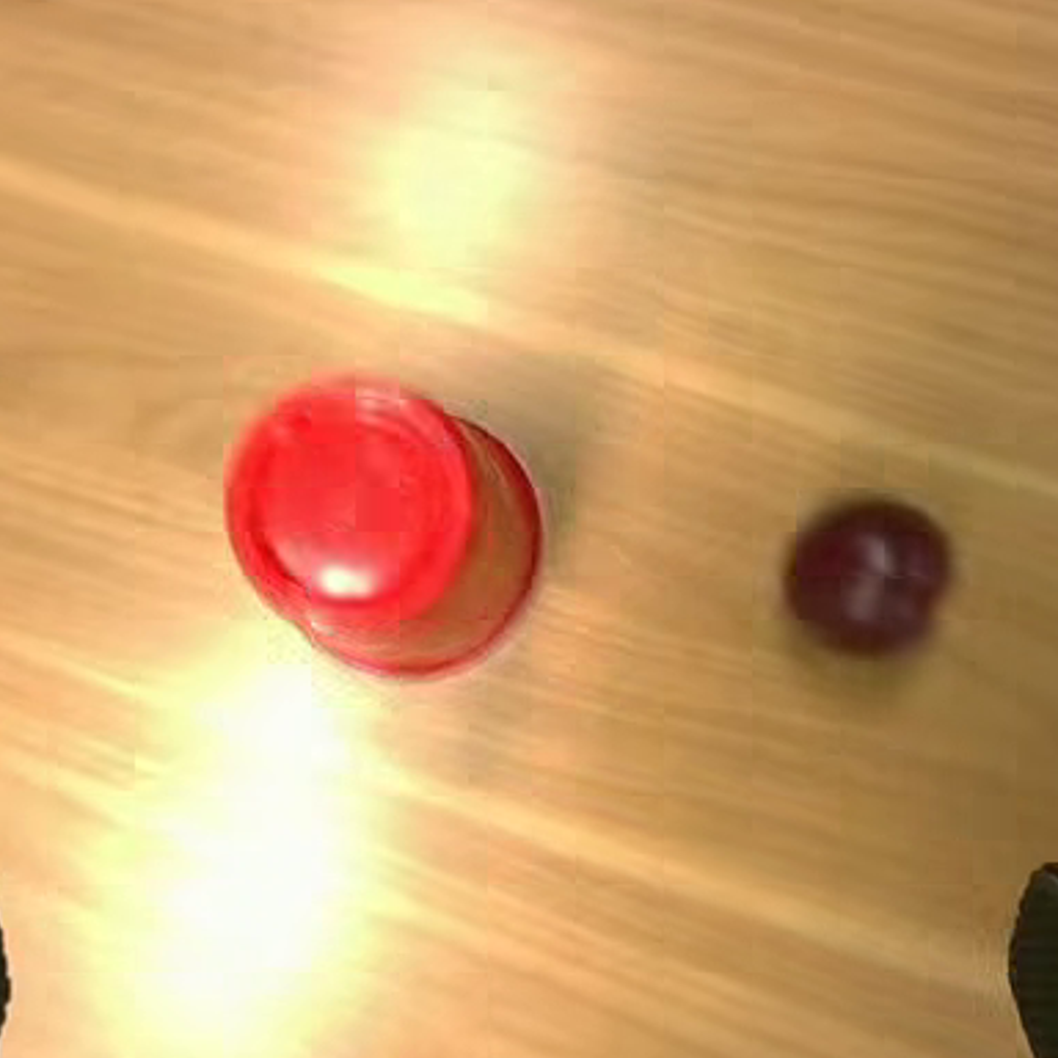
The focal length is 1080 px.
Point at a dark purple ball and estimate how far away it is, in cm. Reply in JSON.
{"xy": [872, 579], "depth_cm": 32.1}
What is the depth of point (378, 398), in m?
0.264
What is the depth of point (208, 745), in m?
0.373
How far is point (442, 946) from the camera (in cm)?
36.5
